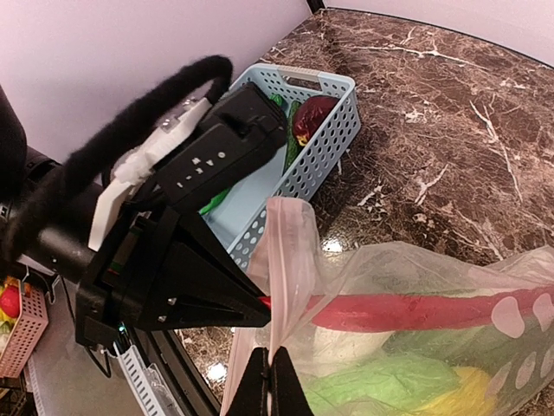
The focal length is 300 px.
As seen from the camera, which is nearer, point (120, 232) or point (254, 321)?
point (120, 232)

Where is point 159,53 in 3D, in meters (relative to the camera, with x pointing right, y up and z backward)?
(-0.224, 0.318, -0.524)

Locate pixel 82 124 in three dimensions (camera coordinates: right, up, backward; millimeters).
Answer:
(-374, 169, -499)

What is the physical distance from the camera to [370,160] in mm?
377

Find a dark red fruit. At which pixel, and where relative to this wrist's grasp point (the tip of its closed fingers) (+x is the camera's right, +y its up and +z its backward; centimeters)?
(313, 117), offset (5.6, 16.6, -26.6)

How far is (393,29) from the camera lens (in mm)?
482

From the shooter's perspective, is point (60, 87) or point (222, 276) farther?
point (60, 87)

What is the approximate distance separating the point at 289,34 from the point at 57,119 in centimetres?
54.6

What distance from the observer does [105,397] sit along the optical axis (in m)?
0.380

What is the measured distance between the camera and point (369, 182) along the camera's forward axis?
0.364m

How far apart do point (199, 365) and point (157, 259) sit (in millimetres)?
290

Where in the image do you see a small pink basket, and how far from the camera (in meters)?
(22,328), 0.485 meters

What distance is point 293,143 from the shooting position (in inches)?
15.95

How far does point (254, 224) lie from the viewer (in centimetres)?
31.5

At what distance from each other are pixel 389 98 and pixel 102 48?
522mm

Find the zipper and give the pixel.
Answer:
[275, 260]

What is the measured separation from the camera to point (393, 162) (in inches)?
14.19

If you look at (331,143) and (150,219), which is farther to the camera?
(331,143)

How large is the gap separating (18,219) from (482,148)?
1.479ft

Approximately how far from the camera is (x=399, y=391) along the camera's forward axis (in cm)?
20.0
